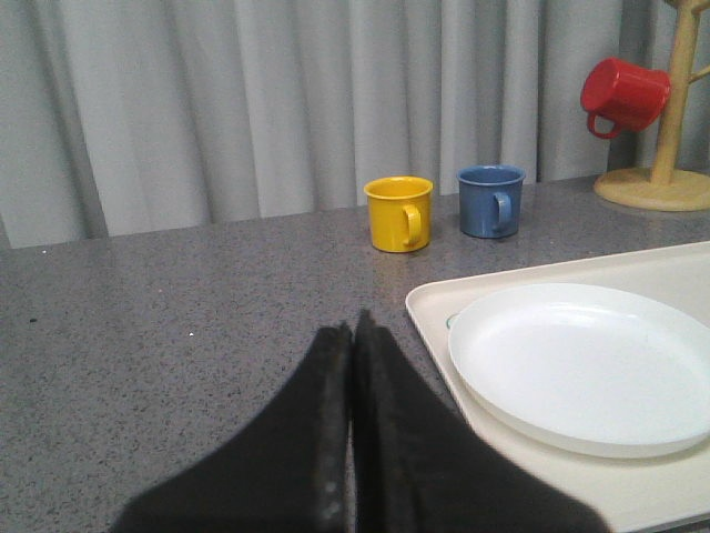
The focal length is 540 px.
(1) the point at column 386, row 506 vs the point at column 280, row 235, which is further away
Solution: The point at column 280, row 235
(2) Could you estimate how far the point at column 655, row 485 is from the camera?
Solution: 29.6 cm
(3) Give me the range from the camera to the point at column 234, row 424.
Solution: 37.3 cm
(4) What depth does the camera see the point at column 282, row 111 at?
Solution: 71.2 cm
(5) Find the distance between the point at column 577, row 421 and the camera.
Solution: 34.5 cm
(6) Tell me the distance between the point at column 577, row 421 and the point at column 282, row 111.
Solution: 52.0 cm
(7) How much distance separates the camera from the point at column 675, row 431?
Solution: 32.8 cm
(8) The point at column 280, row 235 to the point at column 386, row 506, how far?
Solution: 62.9 cm
